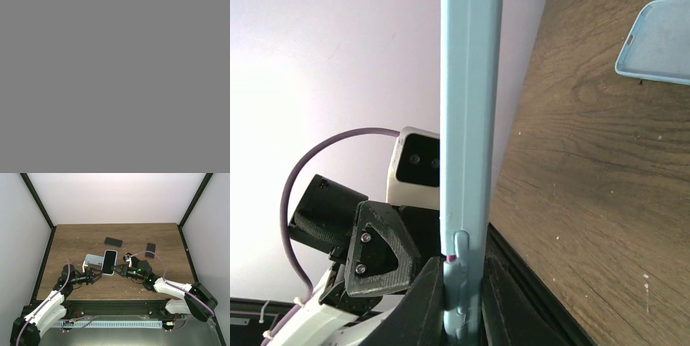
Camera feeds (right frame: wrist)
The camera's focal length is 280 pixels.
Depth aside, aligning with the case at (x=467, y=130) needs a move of 0.1 centimeters right and 5.4 centimeters up.
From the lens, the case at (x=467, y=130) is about 6.1 centimeters away.
